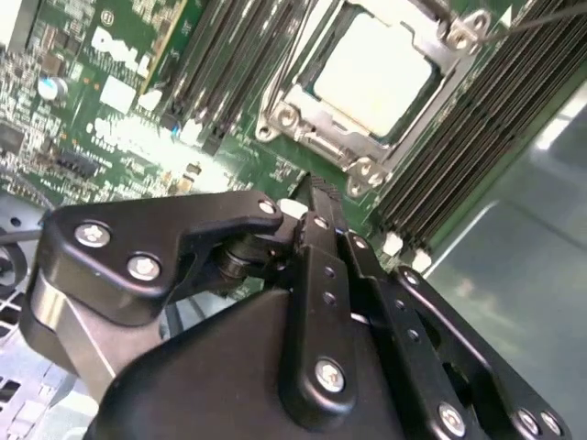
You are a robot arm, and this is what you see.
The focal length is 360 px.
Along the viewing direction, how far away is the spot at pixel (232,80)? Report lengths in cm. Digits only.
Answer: 16.6
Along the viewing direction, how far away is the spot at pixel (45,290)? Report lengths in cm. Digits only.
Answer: 7.0
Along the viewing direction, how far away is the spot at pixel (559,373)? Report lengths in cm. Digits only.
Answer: 12.7
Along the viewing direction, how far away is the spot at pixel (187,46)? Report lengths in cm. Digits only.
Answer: 15.7
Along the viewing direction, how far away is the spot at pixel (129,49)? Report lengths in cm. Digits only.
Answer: 16.0
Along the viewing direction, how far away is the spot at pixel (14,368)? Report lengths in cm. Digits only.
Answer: 18.0
